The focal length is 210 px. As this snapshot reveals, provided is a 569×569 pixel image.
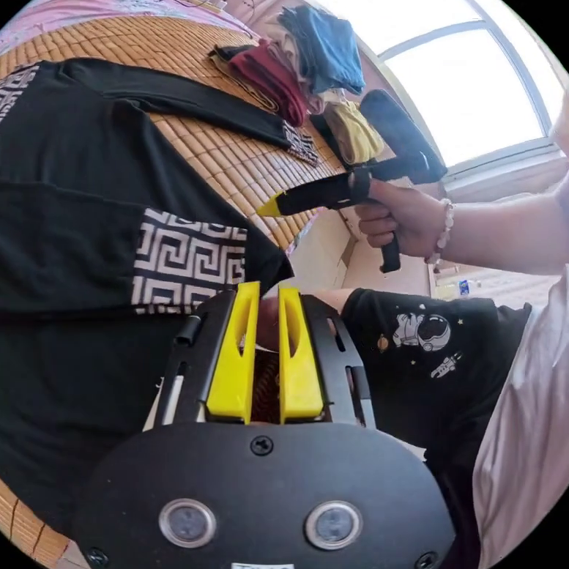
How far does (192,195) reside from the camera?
0.254 m

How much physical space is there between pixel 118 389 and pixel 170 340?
0.082 m

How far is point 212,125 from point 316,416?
1.446 ft

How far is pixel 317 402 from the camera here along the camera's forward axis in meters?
0.063

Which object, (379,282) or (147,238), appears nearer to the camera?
(147,238)

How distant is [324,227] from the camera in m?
1.751

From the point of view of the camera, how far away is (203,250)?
0.837ft

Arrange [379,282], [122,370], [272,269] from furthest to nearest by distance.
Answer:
[379,282]
[272,269]
[122,370]

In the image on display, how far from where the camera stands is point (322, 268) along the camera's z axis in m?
1.612

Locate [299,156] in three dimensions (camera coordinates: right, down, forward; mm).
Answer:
(46, -343, 493)

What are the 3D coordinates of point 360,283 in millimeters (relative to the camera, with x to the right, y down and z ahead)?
(635, -6, 1659)

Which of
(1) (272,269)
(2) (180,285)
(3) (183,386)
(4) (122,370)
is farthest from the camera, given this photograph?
(1) (272,269)

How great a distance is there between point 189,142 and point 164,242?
0.184 metres

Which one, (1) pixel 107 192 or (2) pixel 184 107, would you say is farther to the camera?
(2) pixel 184 107

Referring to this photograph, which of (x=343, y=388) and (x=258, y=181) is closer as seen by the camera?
(x=343, y=388)

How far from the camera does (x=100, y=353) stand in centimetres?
14.9

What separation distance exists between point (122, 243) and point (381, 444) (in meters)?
0.267

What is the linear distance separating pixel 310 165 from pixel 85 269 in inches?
22.36

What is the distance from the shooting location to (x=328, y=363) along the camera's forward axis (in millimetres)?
76

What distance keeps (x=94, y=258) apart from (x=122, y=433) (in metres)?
0.191

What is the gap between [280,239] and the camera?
368mm

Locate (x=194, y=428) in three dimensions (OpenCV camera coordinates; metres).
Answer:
(-0.025, 0.041, 0.047)

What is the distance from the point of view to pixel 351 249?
205.0cm
